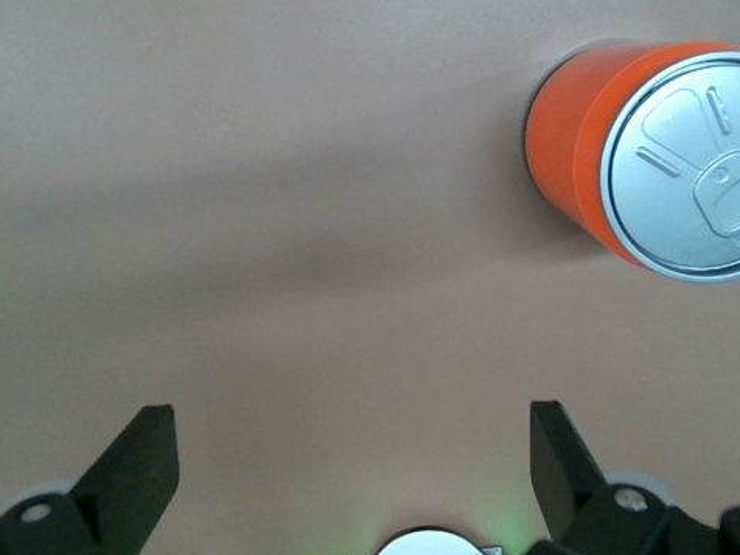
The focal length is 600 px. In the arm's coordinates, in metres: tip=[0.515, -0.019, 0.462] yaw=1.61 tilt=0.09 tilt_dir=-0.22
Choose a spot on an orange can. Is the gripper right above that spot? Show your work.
Orange can: pixel (689, 151)
Going straight down, the gripper lands at: (389, 158)
Error right in the picture ≈ 0.210 m
Error up in the picture ≈ 0.033 m
Picture right, in the arm's axes = (cos(yaw), sin(yaw)) = (cos(1.61), sin(1.61)) = (-0.039, 0.999)
Picture up, in the arm's axes = (-sin(yaw), cos(yaw)) = (-0.999, -0.039)
Move = error right × picture right + error up × picture up = 0.210 × (-0.039, 0.999) + 0.033 × (-0.999, -0.039) = (-0.041, 0.209) m
Goal = tip + move = (0.515, -0.019) + (-0.041, 0.209) = (0.474, 0.190) m
Length of the move = √((-0.041)² + 0.209²) = 0.213 m
Lined up (within 0.02 m)? 0.213 ≥ 0.02, so no
